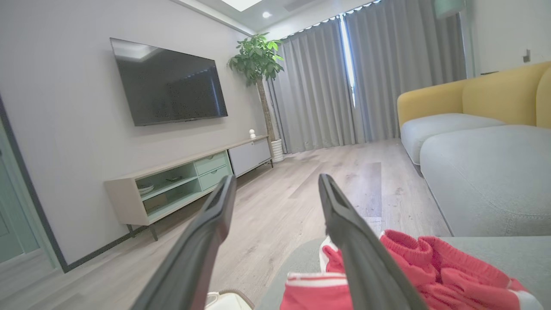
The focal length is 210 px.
Which of the potted plant and the garment is at the front, depth-wise?

The garment

would the wall TV be more than 4 feet across
Reply YES or NO.

NO

Tell me the distance between the low console and the wall TV. Report lengths in feet. Round it. Say it as you would aloud.

Three feet

